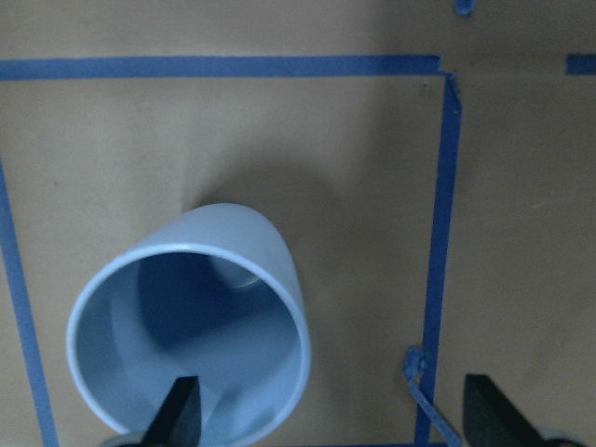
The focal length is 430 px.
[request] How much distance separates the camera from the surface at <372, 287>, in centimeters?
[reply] It's about 24.5 cm away.
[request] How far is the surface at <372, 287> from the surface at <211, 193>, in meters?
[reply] Around 0.104 m, point to point.
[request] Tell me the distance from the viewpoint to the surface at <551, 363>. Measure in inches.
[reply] It's 10.3 in away.
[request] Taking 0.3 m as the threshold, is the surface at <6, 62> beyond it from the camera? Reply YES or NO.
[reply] NO.
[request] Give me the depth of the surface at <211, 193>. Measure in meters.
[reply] I'd estimate 0.228 m.
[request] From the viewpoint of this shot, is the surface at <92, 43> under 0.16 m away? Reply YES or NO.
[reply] NO.
